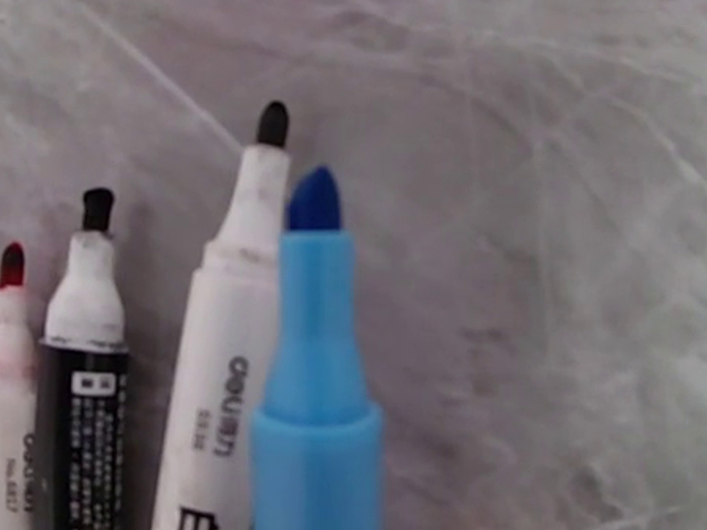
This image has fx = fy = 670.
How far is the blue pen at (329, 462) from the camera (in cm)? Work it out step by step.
True size ≈ 1.4 cm
Edge pixels: (251, 462), (381, 462)
Size in the image = 381 - 251 = 130 px
Distance = focal length × true size / size in the image = 670 × 1.4 / 130 = 7.2 cm
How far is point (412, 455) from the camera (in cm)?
9.7
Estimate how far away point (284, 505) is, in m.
0.07
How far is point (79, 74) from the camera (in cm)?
11.4
